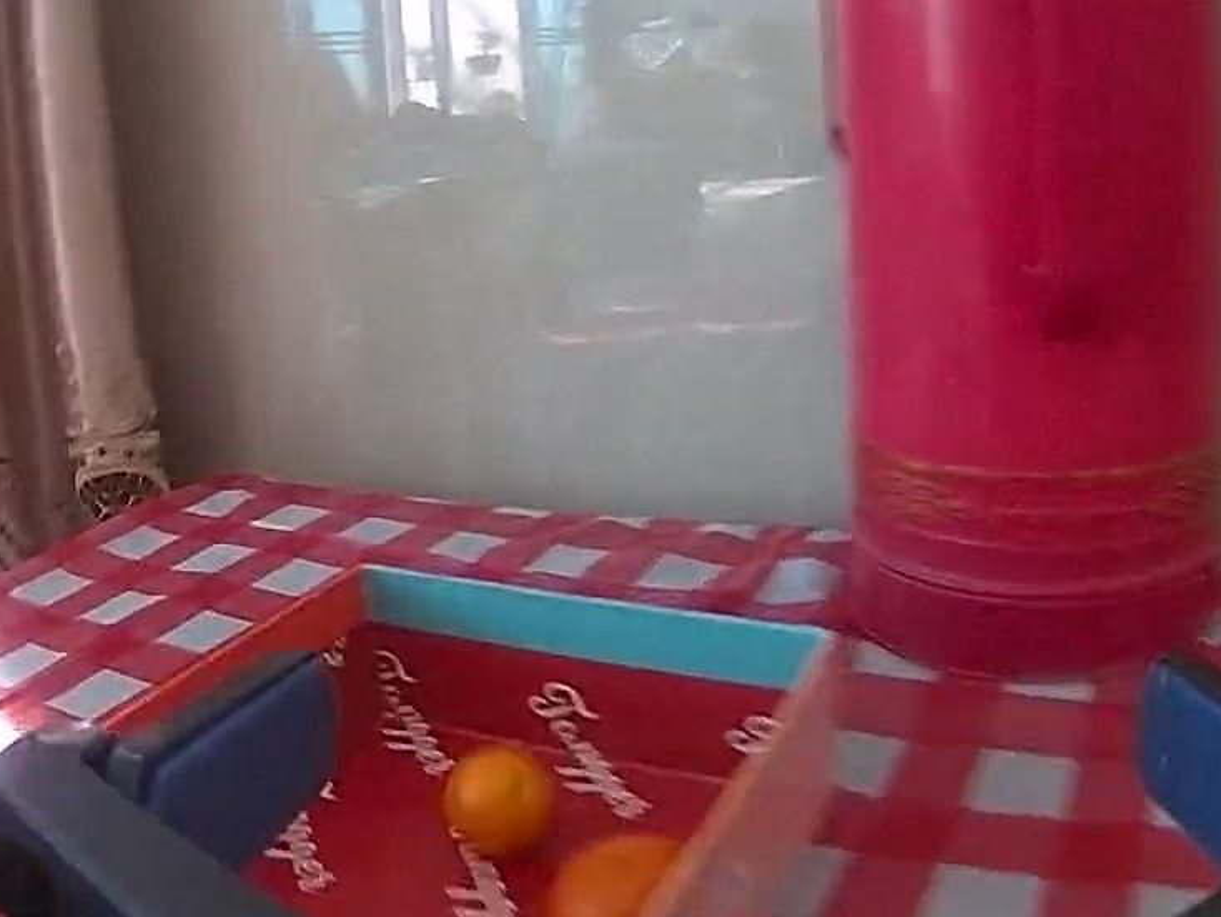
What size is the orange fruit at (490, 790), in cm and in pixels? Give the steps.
Real size ≈ 3.3 cm
Edge pixels: (459, 759), (542, 842)
Size in the image = sqrt((542 - 459)^2 + (842 - 759)^2) = 117 px
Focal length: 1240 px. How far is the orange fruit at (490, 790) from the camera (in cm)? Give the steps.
Depth = focal length * real size / size in the image = 1240 * 3.3 / 117 = 35.0 cm
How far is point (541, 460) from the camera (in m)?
0.668
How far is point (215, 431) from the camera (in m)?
0.754
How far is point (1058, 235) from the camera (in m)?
0.367
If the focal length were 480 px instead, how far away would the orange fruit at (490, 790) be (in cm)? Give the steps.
Depth = focal length * real size / size in the image = 480 * 3.3 / 117 = 13.5 cm
